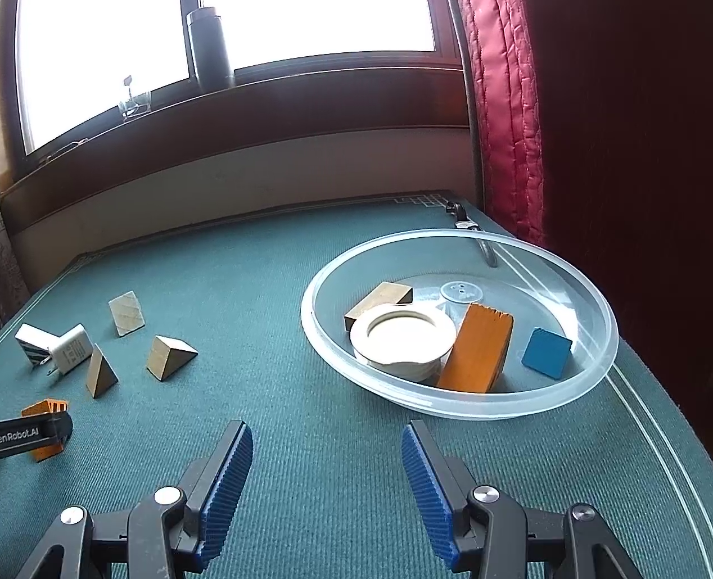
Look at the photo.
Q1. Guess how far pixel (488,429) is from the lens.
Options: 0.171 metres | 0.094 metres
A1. 0.171 metres

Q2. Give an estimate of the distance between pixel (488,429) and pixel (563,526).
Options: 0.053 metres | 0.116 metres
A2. 0.116 metres

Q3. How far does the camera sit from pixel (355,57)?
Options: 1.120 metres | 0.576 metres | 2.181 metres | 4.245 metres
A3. 0.576 metres

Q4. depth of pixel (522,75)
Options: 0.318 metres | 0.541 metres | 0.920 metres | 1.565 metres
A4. 0.318 metres

